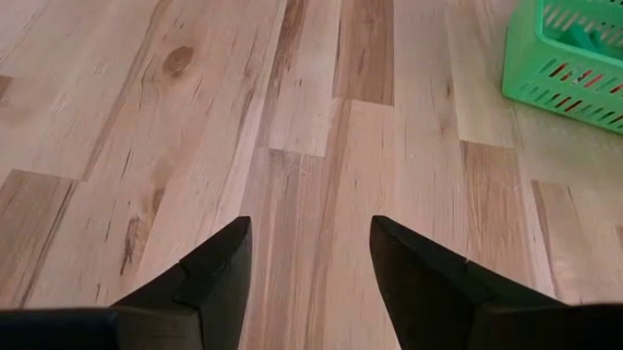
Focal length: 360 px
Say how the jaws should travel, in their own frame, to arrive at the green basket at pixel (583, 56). Right 15.9 cm / up 4.6 cm / forward 11.4 cm.
